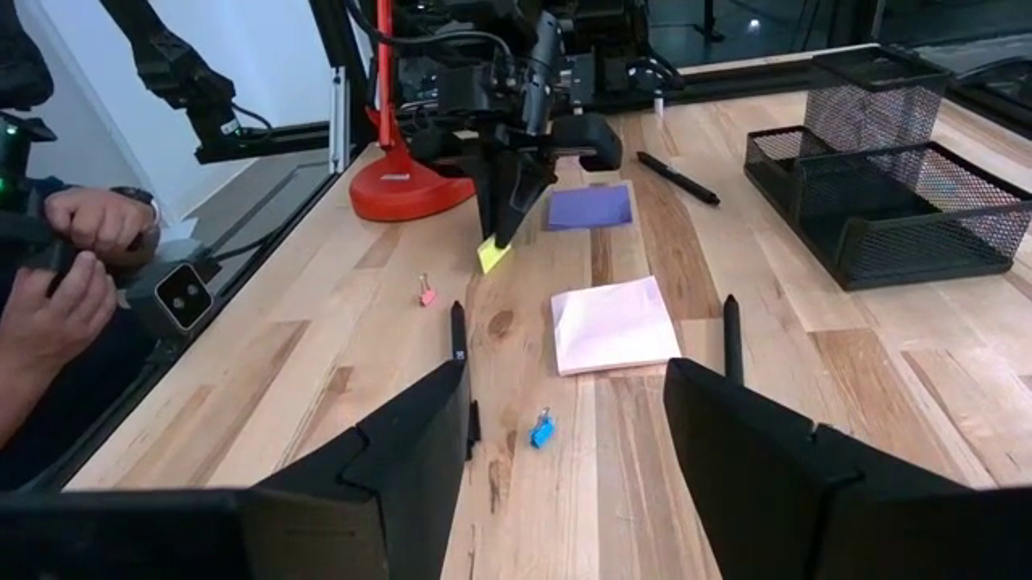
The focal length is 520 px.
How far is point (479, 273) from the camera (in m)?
0.44
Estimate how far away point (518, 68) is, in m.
0.37
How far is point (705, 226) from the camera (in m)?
0.45
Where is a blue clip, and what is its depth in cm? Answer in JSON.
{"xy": [542, 429], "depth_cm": 29.0}
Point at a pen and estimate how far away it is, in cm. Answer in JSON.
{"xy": [653, 163], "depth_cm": 55.2}
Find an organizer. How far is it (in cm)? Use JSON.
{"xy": [876, 89], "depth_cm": 39.9}
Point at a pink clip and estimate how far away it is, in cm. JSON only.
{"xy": [428, 292], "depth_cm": 42.0}
